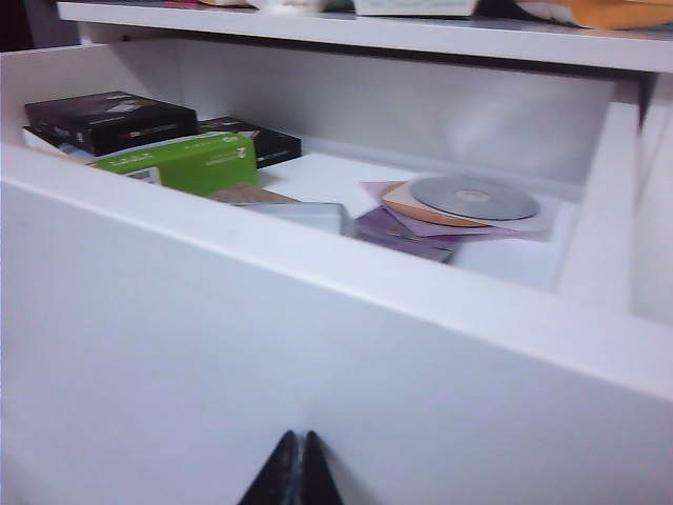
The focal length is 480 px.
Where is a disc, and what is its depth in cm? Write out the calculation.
Pixel: (461, 195)
Edge pixels: (412, 184), (537, 211)
Size in pixels = √((537 - 412)² + (211 - 184)²) = 128 px
Actual size ≈ 11.3 cm
Distance from the camera = focal length × actual size / size in pixels = 480 × 11.3 / 128 = 42.4 cm
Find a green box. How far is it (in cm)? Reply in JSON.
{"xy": [204, 163], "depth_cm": 41.3}
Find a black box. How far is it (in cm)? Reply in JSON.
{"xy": [103, 123], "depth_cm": 39.0}
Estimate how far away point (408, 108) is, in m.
0.484
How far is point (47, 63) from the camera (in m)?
0.498
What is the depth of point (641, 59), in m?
0.300
